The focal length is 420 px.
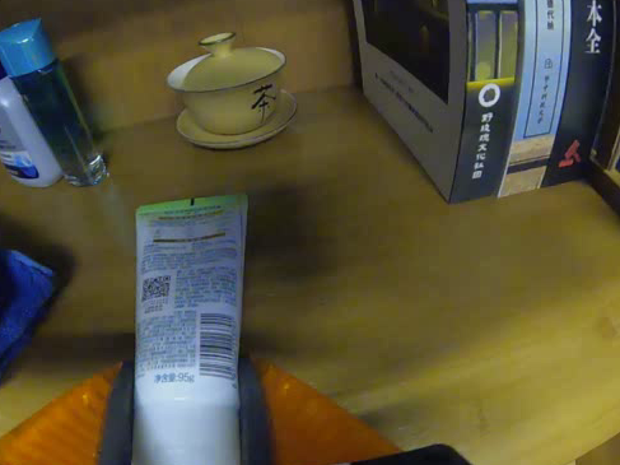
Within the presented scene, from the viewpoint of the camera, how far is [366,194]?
0.808 feet

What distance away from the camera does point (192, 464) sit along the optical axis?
105 millimetres

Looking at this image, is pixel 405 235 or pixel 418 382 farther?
pixel 405 235

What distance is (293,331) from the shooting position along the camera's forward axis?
17.9 cm

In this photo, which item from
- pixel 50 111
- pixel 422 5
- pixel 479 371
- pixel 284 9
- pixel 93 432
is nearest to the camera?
pixel 93 432

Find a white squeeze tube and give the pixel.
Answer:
(190,306)

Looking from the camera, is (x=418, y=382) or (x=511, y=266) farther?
(x=511, y=266)

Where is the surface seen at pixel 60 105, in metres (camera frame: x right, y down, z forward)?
(-0.162, -0.098, 0.229)

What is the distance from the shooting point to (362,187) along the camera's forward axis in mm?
251

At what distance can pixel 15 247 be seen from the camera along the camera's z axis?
0.230 m

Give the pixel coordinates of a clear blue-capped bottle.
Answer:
[54, 102]

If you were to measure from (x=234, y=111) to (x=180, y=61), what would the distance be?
10.7cm

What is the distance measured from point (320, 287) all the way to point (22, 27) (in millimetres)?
251

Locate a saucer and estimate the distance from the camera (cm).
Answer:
[243,139], 27.7 cm

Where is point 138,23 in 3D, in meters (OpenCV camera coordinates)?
(-0.129, -0.196, 0.278)

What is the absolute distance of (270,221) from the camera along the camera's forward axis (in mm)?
235

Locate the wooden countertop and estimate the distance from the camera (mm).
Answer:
[442, 300], 185 mm

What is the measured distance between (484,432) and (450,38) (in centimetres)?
19.4

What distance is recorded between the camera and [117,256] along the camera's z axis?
8.67 inches

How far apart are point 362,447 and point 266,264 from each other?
133mm

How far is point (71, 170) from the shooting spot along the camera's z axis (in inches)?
10.49
